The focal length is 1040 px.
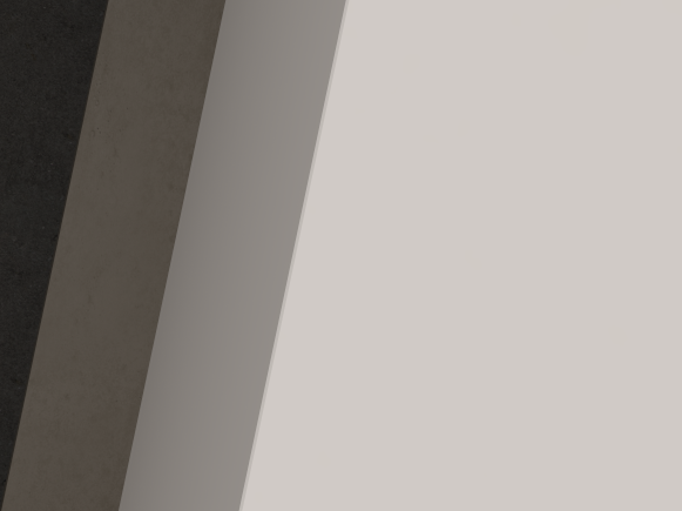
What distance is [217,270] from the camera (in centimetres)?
85

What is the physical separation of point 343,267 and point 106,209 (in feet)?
9.80

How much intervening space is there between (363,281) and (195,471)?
9.2 inches

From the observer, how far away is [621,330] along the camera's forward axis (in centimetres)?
66

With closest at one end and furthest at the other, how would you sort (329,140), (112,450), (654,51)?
1. (329,140)
2. (654,51)
3. (112,450)

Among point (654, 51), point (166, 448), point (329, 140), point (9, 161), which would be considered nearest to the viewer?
point (329, 140)

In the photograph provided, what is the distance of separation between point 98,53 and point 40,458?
4.41ft

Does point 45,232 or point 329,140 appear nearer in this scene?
point 329,140

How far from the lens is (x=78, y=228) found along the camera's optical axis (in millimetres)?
3465

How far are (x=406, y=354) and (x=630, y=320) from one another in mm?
154

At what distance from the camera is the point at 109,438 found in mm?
3493

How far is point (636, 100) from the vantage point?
2.17 feet

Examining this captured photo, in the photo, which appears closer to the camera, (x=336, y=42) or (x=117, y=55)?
(x=336, y=42)

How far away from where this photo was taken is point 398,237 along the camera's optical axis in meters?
0.62

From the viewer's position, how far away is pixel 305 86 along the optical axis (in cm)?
67

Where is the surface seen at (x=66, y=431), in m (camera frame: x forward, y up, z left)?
(3.46, -0.58, 0.91)

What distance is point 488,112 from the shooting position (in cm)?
63

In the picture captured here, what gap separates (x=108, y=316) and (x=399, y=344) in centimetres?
299

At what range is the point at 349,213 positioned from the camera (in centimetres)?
61

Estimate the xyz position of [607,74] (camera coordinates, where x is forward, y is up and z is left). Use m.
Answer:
(0.66, 0.11, -0.17)

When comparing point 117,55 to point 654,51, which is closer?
point 654,51

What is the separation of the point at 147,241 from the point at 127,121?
1.31ft

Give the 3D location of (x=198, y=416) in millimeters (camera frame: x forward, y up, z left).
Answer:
(790, -122, 108)
